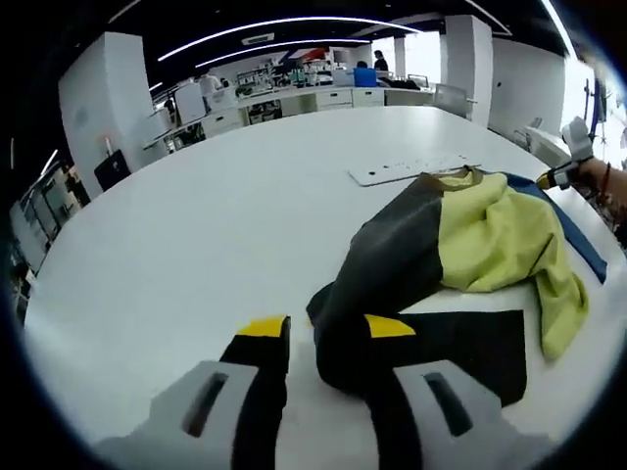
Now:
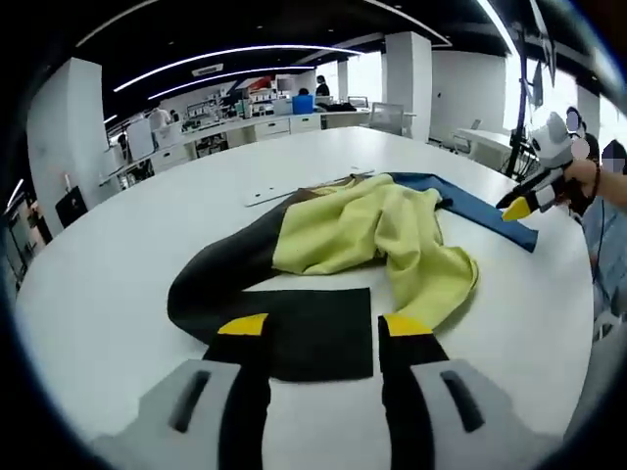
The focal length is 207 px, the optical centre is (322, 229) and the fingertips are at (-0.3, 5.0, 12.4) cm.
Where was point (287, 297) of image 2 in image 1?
[462, 320]
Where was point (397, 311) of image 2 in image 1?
[542, 338]
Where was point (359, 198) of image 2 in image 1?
[497, 201]
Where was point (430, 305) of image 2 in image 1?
[564, 335]
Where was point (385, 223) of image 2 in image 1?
[552, 246]
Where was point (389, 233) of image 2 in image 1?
[552, 256]
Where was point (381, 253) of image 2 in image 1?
[532, 272]
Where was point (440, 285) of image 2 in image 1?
[565, 311]
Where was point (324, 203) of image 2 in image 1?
[470, 203]
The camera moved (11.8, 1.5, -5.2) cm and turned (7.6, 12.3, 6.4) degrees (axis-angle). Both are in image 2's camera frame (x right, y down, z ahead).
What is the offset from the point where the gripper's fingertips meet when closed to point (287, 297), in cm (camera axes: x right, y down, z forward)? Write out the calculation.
Match in image 1: (462, 320)
Lens distortion: too large to triangulate
Depth by eye ≈ 18.3 cm
Right of the camera ≈ -3.3 cm
Down from the camera ≈ 6.2 cm
From the fingertips = (right, down, depth) - fingertips = (-3.3, 6.2, 18.3) - (-0.3, 5.0, 12.4) = (-3.0, 1.2, 5.9) cm
Between the fingers? no
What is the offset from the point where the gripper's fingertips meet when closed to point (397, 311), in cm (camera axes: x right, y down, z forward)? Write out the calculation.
Match in image 1: (542, 338)
Lens distortion: too large to triangulate
Depth by eye ≈ 16.0 cm
Right of the camera ≈ 6.4 cm
Down from the camera ≈ 7.1 cm
From the fingertips = (right, down, depth) - fingertips = (6.4, 7.1, 16.0) - (-0.3, 5.0, 12.4) = (6.7, 2.1, 3.6) cm
Between the fingers? no
